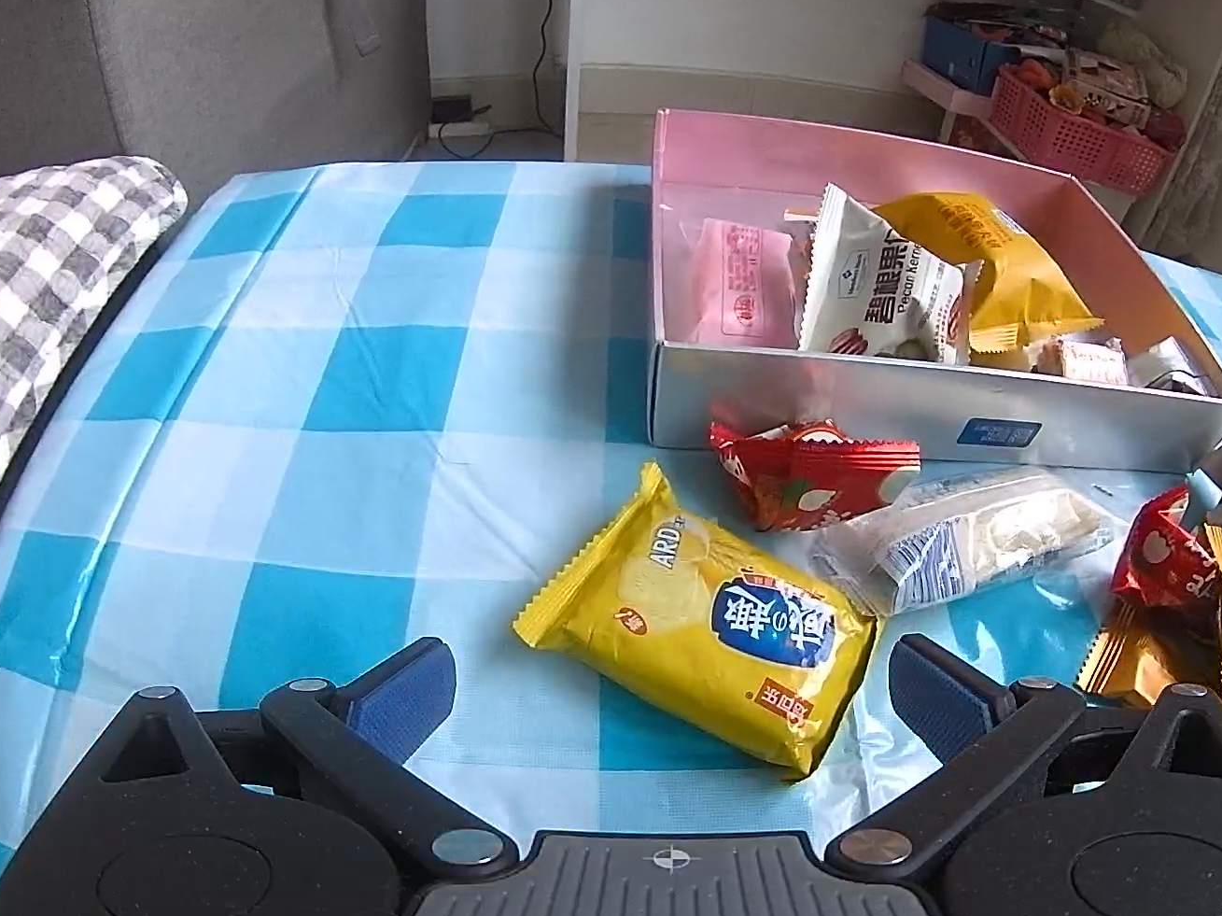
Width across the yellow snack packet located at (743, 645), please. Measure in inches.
I'd estimate 2.0 inches.

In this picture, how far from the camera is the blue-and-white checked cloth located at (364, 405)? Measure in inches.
Maybe 9.2 inches.

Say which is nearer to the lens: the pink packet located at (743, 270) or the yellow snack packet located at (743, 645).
It's the yellow snack packet.

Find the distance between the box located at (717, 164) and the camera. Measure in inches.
Depth: 13.7 inches.

